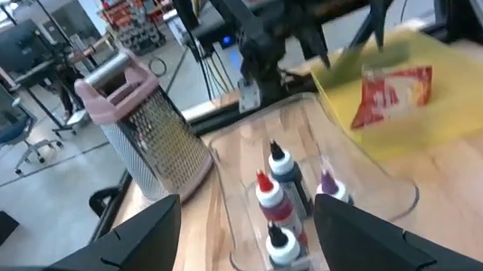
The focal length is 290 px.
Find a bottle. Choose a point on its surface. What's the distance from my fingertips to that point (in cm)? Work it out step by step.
Where the fingertips would meet: pixel (249, 204), depth ≈ 11.0 cm
Bottle: pixel (277, 206), depth ≈ 31.4 cm
Ahead = object depth - fingertip depth = 31.4 - 11.0 = 20.4 cm
Right of the fingertips ≈ 4.8 cm
Down from the fingertips ≈ 3.8 cm
Total distance = sqrt(ahead^2 + right^2 + down^2) = sqrt(20.4^2 + 4.8^2 + 3.8^2) = 21.3 cm
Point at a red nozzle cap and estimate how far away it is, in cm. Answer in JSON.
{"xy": [267, 186], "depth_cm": 30.9}
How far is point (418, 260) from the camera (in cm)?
6.1
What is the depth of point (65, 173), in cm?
327.6
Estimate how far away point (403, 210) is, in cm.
33.4
